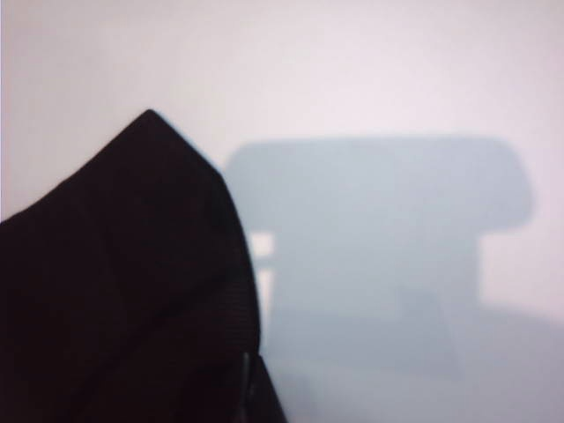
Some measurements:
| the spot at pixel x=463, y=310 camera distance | 10.4 cm |
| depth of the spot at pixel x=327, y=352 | 10.7 cm |
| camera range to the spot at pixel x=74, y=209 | 12.0 cm |
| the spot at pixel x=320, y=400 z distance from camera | 10.6 cm |
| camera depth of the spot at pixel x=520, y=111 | 10.8 cm |
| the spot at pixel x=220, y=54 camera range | 12.0 cm |
